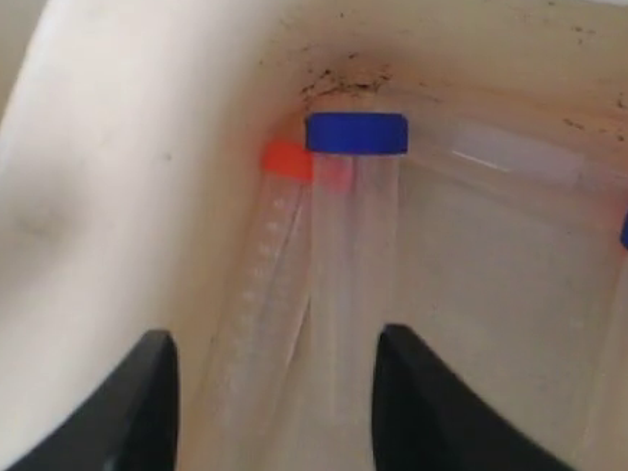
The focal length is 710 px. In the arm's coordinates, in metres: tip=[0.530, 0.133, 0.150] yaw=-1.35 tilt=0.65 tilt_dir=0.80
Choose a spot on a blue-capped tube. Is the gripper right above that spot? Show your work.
Blue-capped tube: pixel (352, 236)
Spot straight below the gripper: (423, 348)
Gap right in the image ≈ -0.026 m
Gap up in the image ≈ 0.040 m
Image right, in the arm's axes = (cos(yaw), sin(yaw)) = (cos(-1.35), sin(-1.35)) = (0.219, -0.976)
Image up, in the arm's axes = (-sin(yaw), cos(yaw)) = (0.976, 0.219)
Move = gap right × image right + gap up × image up = -0.026 × (0.219, -0.976) + 0.040 × (0.976, 0.219) = (0.033, 0.034) m
Target = tip + move = (0.530, 0.133) + (0.033, 0.034) = (0.563, 0.167) m
Length of the move = √(0.033² + 0.034²) = 0.047 m
Lined up (within 0.02 m)? 0.047 ≥ 0.02, so no
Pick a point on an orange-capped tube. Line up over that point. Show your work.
Orange-capped tube: pixel (277, 222)
Spot straight below the gripper: (423, 348)
Gap right in the image ≈ -0.055 m
Gap up in the image ≈ 0.046 m
Image right, in the arm's axes = (cos(yaw), sin(yaw)) = (cos(-1.35), sin(-1.35)) = (0.219, -0.976)
Image up, in the arm's axes = (-sin(yaw), cos(yaw)) = (0.976, 0.219)
Move = gap right × image right + gap up × image up = -0.055 × (0.219, -0.976) + 0.046 × (0.976, 0.219) = (0.033, 0.064) m
Target = tip + move = (0.530, 0.133) + (0.033, 0.064) = (0.563, 0.197) m
Length of the move = √(0.033² + 0.064²) = 0.072 m
Already lined up (within 0.02 m)? 0.072 ≥ 0.02, so no
